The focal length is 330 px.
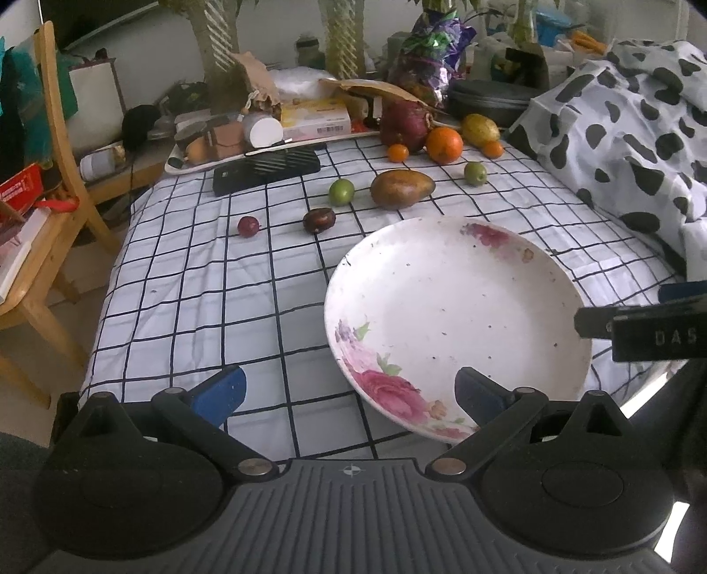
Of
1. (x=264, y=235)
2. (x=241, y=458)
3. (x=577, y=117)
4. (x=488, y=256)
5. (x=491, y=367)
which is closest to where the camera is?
(x=241, y=458)

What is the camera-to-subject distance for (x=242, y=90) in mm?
509

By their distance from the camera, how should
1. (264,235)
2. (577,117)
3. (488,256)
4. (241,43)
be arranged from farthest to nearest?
(241,43), (577,117), (264,235), (488,256)

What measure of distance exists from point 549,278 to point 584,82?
0.439 m

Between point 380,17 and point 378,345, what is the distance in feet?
3.660

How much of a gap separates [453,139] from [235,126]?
0.312m

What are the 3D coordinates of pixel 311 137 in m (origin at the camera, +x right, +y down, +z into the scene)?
(-0.062, -0.245, 0.471)

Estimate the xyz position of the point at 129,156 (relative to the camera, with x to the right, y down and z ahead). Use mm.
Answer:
(-623, -386, 710)

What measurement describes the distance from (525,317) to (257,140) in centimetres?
42.0

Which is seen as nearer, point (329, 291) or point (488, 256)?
point (329, 291)

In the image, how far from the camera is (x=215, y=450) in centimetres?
6.5

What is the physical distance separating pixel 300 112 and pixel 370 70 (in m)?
0.461

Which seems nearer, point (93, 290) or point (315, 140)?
point (315, 140)

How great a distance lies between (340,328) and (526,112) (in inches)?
19.48

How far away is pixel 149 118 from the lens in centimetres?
66.4

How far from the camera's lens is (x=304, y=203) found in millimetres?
366

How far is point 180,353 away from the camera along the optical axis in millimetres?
239

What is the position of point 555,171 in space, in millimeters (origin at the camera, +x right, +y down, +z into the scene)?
(305, -182, 398)

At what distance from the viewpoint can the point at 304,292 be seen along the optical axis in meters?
0.279

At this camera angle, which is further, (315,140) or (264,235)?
(315,140)

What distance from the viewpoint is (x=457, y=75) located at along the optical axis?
1.611 ft

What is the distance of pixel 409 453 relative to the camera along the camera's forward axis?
0.606 feet

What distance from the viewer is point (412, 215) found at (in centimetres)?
34.5
